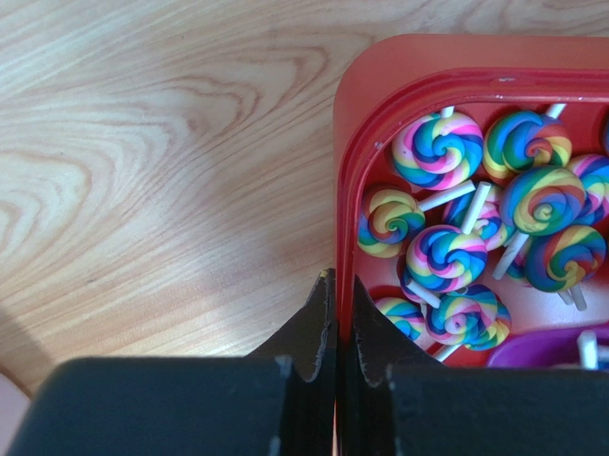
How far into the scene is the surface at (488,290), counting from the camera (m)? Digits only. 0.152
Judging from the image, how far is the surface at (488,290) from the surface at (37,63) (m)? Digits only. 0.180
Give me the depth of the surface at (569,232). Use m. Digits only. 0.134
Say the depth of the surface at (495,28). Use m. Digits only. 0.154
